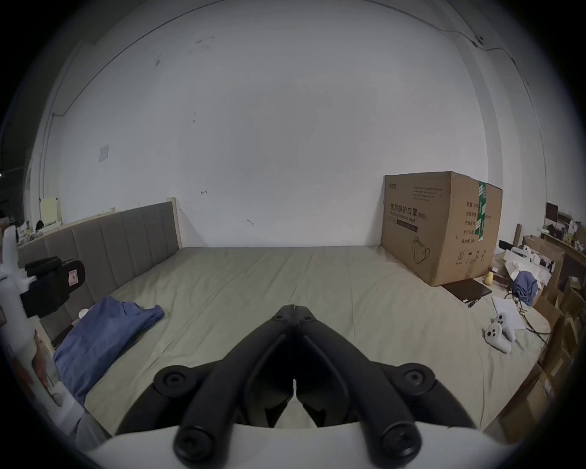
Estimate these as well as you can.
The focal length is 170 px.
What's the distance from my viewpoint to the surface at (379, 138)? 95.9 centimetres
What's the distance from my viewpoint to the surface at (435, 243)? 58.0 centimetres
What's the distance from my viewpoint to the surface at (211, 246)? 119.1 centimetres
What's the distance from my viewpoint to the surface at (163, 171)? 103.5 centimetres
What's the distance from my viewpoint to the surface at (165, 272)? 73.6 centimetres
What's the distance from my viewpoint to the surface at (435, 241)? 58.0 centimetres
